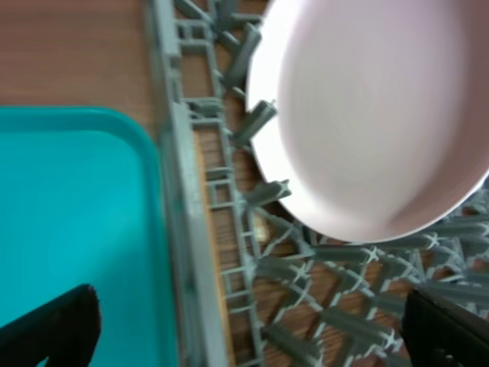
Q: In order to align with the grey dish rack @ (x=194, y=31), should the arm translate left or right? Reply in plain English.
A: Easy: left.
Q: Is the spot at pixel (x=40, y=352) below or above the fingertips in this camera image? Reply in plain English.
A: In the camera image, the spot at pixel (x=40, y=352) is below the fingertips.
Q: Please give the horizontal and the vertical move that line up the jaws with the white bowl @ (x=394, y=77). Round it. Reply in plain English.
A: Jog 9 centimetres to the right and 4 centimetres up.
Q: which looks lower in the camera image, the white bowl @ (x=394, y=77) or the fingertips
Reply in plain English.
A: The fingertips are lower in the camera image.
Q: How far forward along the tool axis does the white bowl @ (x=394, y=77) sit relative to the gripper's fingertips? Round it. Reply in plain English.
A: 15 centimetres or so.
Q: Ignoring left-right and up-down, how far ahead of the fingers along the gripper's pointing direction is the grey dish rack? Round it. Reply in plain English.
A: 24 centimetres ahead.
